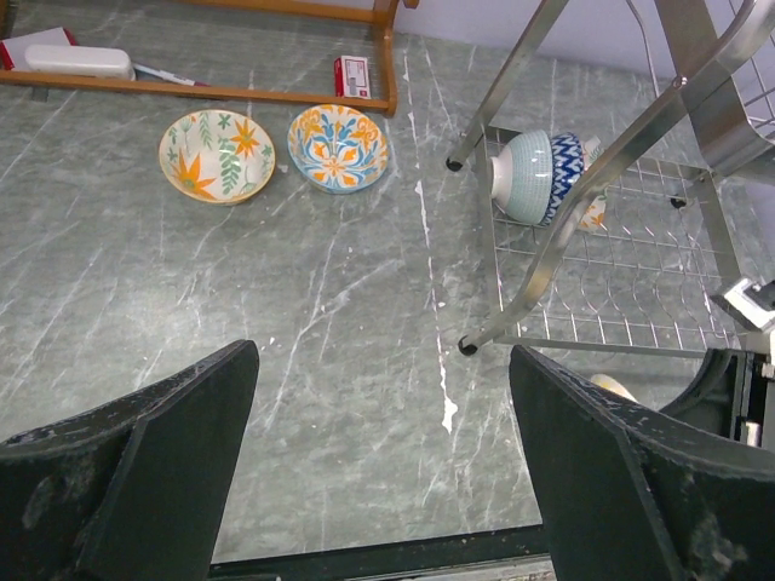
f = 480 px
1. Tell me how far into the scene the rack leg near <545, 21> sits, measured from the camera. I need it in inches.
around 17.4 inches
2. Find the left/right offset of the rack leg near <545, 21> relative to the tips of the gripper. I need it in inches.
5.6 inches to the right
